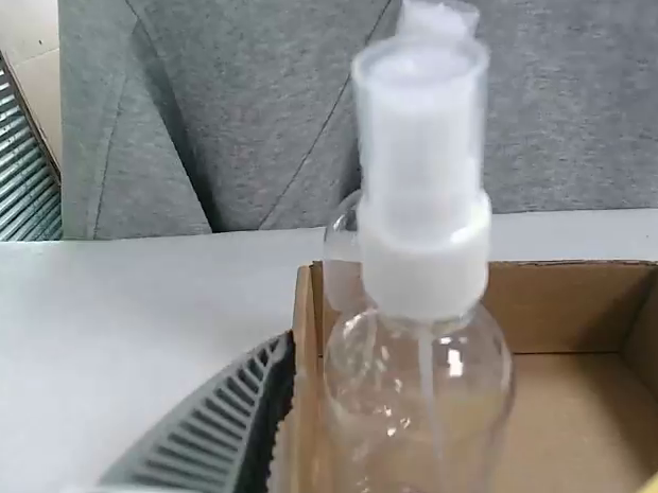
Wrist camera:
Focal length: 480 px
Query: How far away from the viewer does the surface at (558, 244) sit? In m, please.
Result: Its depth is about 0.299 m.
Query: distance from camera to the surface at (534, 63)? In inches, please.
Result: 10.3 in, roughly.
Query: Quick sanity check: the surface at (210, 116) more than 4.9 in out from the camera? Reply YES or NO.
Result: YES.
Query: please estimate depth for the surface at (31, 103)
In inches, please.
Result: Close to 28.4 in.
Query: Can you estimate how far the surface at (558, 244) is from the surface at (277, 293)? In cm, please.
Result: roughly 17.7 cm
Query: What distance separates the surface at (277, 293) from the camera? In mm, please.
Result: It's roughly 264 mm from the lens.
